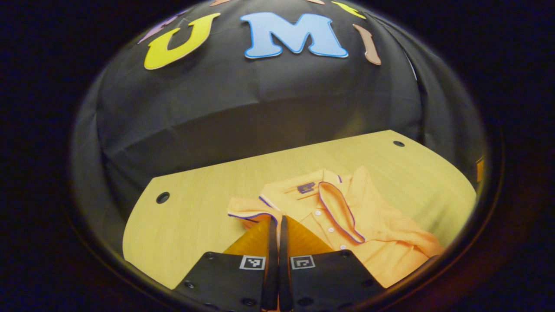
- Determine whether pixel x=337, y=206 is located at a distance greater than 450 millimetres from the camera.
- No.
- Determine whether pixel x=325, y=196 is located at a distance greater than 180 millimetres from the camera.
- Yes.
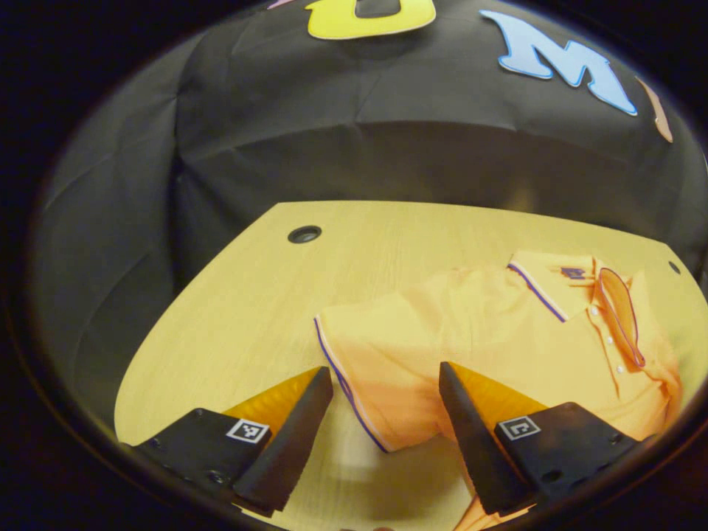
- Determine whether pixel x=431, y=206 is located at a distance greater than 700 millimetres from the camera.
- No.
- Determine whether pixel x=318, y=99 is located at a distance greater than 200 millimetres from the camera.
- Yes.
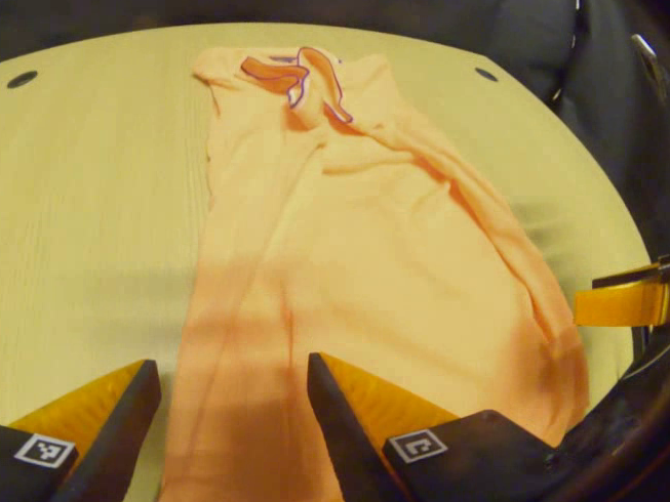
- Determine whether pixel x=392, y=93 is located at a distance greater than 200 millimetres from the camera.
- Yes.
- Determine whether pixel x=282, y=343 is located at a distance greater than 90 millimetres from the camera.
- Yes.
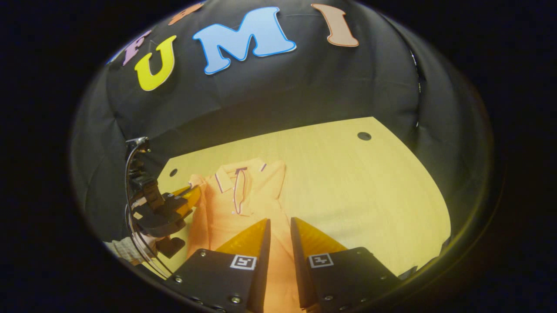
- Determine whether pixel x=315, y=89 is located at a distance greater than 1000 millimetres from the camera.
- No.
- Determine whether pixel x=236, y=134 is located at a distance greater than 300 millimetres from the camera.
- Yes.
